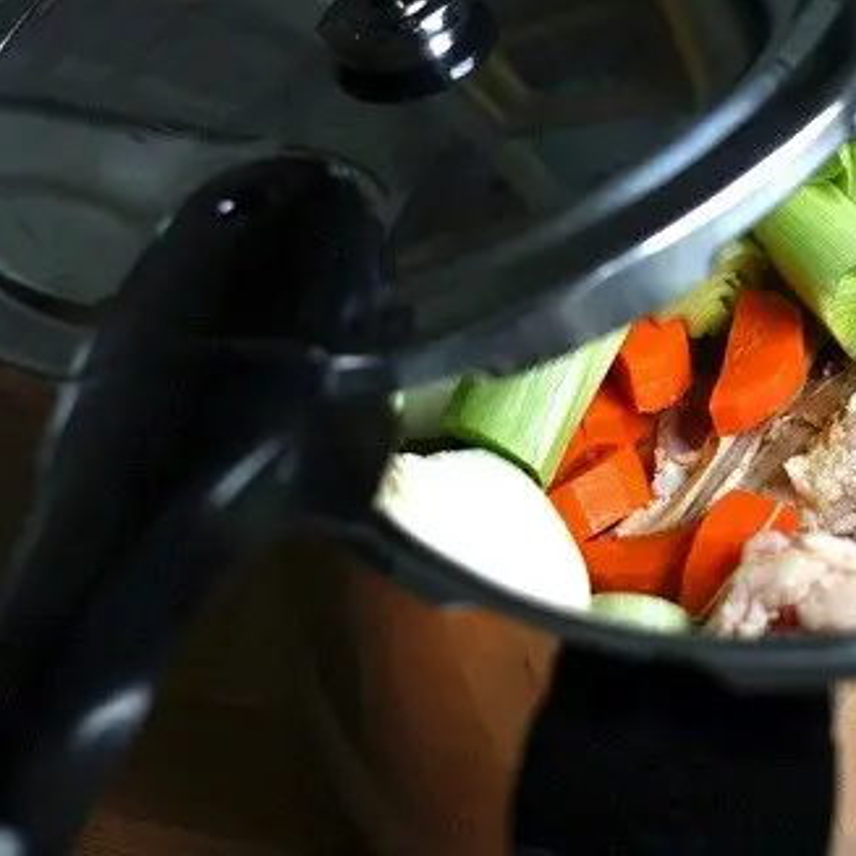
1. Depth to the orange carrot slice @ [760, 362], please.
27.3 inches.
